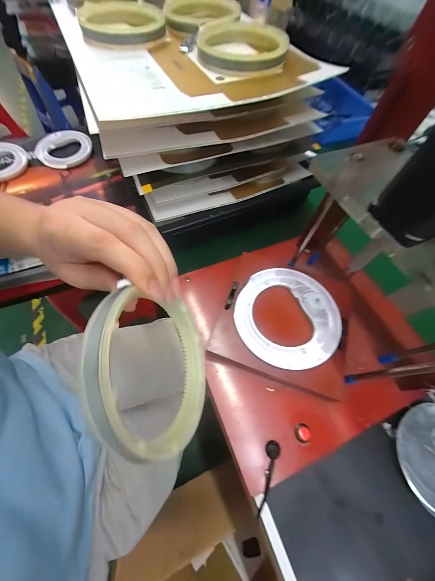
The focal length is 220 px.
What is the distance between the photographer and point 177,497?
62.4cm

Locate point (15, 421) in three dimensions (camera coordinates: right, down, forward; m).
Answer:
(-0.273, 0.177, 0.293)

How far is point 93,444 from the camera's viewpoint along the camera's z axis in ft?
1.162

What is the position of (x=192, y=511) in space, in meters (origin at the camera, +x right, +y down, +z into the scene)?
(-0.069, 0.606, 0.596)

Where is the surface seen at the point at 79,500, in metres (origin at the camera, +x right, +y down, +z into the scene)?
(-0.190, 0.290, 0.300)

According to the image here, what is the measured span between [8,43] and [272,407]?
2.138 meters

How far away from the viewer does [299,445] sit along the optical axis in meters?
0.245

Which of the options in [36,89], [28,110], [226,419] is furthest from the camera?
[28,110]

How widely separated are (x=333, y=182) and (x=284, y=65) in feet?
0.738

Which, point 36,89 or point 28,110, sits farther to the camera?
point 28,110

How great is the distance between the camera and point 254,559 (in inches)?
24.52

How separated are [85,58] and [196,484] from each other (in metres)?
0.997

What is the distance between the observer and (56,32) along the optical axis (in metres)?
0.535

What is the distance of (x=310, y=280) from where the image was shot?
0.304m

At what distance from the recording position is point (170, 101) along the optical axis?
0.282 metres

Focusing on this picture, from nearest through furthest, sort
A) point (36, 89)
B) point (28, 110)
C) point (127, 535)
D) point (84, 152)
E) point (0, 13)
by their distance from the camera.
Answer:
point (127, 535)
point (84, 152)
point (0, 13)
point (36, 89)
point (28, 110)

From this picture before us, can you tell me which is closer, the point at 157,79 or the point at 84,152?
the point at 157,79

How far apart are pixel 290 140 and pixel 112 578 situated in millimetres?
970

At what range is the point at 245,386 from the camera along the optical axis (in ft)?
0.882

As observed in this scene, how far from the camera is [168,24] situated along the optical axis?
1.050ft

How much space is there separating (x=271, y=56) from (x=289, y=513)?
57.0 cm

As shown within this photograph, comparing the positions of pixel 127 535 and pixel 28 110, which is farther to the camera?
pixel 28 110

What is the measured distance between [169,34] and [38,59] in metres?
0.559
